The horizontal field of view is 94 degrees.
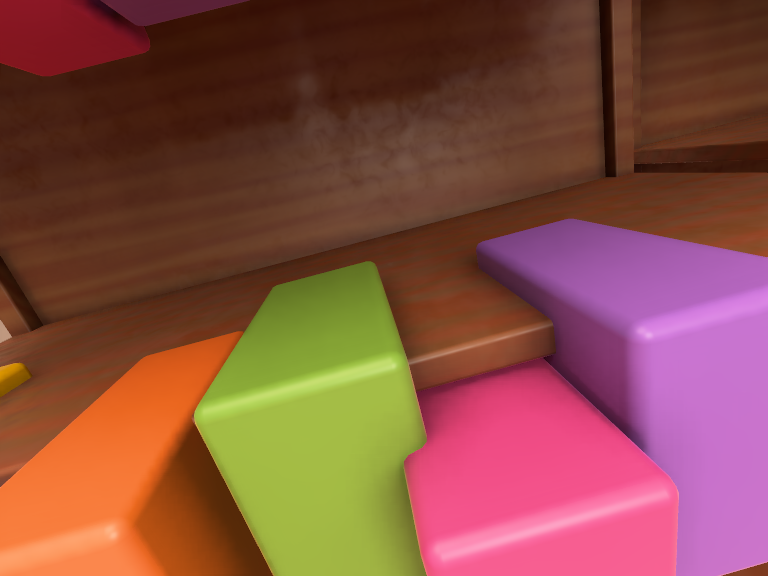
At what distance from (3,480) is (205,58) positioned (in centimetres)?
62.7

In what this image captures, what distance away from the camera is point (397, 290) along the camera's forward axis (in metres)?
0.398

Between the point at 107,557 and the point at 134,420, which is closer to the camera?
the point at 107,557

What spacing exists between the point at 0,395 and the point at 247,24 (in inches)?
24.40

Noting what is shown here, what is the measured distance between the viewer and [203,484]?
24.5 centimetres

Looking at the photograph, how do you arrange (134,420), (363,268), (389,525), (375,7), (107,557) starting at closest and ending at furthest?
1. (107,557)
2. (389,525)
3. (134,420)
4. (363,268)
5. (375,7)

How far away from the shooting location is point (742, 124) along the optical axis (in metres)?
0.793

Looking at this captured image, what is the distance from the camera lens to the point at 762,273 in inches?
7.68

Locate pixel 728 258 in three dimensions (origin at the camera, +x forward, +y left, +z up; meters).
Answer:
(0.220, -0.213, 0.018)

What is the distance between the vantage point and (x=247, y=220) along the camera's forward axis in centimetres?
68.4

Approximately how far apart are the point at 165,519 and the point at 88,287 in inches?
26.71

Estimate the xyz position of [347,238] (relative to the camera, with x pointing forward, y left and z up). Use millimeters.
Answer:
(714, 73, 99)

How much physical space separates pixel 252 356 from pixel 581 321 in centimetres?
21.5

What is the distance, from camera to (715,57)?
82.3cm

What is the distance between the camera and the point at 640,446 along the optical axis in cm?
20.1

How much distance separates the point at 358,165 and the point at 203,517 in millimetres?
587

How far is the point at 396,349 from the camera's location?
20.8 centimetres

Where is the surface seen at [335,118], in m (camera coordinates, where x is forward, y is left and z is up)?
(0.646, 0.088, 0.308)

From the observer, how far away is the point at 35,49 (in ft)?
0.940

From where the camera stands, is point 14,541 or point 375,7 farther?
point 375,7

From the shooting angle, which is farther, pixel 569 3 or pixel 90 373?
pixel 569 3

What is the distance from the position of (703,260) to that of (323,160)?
23.02 inches

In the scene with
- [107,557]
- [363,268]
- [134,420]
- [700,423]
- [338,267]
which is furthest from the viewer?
[338,267]
